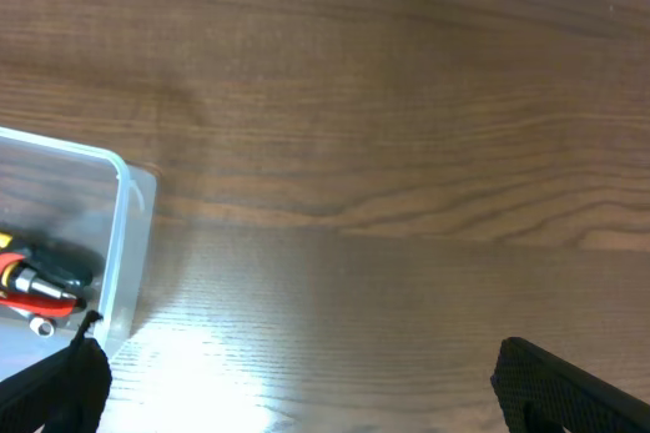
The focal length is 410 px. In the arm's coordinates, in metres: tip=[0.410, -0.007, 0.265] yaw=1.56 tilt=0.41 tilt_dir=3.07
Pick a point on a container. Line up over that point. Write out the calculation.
Container: at (45, 187)
Where the gripper would land: (292, 254)
Gap right in the picture ≈ -0.225 m
Gap up in the picture ≈ 0.060 m
Picture right, in the arm's axes = (cos(yaw), sin(yaw)) = (cos(1.56), sin(1.56)) = (0.011, 1.000)
Picture up, in the arm's axes = (-sin(yaw), cos(yaw)) = (-1.000, 0.011)
Move = gap right * picture right + gap up * picture up = -0.225 * (0.011, 1.000) + 0.060 * (-1.000, 0.011) = (-0.062, -0.224) m
Target = tip + move = (0.410, -0.007) + (-0.062, -0.224) = (0.348, -0.231) m
Length of the move = sqrt((-0.062)^2 + (-0.224)^2) = 0.232 m
Lined up already (within 0.02 m)? 0.232 >= 0.02, so no
